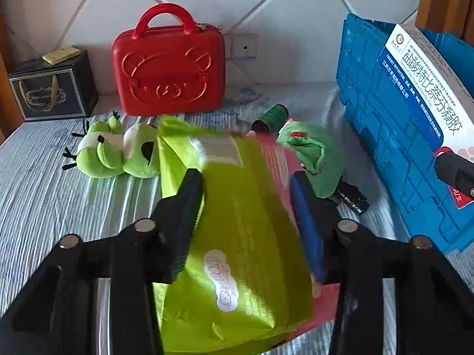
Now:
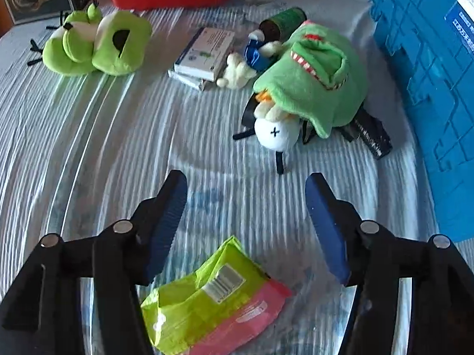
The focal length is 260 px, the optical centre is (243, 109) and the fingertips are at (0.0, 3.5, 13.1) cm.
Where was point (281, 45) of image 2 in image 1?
[273, 143]
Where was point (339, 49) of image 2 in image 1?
[318, 141]
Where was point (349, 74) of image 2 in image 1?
[329, 157]
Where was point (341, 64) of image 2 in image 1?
[321, 153]
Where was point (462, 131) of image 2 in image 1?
[416, 182]
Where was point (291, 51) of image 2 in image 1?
[282, 148]
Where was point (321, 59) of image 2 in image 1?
[306, 152]
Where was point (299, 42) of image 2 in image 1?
[287, 142]
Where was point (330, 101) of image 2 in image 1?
[316, 182]
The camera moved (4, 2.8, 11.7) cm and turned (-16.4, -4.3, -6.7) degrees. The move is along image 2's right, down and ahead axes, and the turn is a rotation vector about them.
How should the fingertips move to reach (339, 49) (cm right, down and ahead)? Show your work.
Same point in image 1: (318, 141)
Lens distortion: too large to triangulate
Estimated depth ~ 32.3 cm
Right of the camera ~ 12.8 cm
Down from the camera ~ -8.1 cm
Offset = (right, down, depth) - fingertips = (12.8, -8.1, 32.3) - (0.0, 3.5, 13.1) = (12.8, -11.6, 19.2) cm
Would the fingertips close on that exact spot? no
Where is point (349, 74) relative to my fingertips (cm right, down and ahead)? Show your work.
Same point in image 1: (329, 157)
Lens distortion: too large to triangulate
Estimated depth ~ 30.3 cm
Right of the camera ~ 13.3 cm
Down from the camera ~ -4.3 cm
Offset = (right, down, depth) - fingertips = (13.3, -4.3, 30.3) - (0.0, 3.5, 13.1) = (13.3, -7.8, 17.2) cm
Would the fingertips close on that exact spot? no
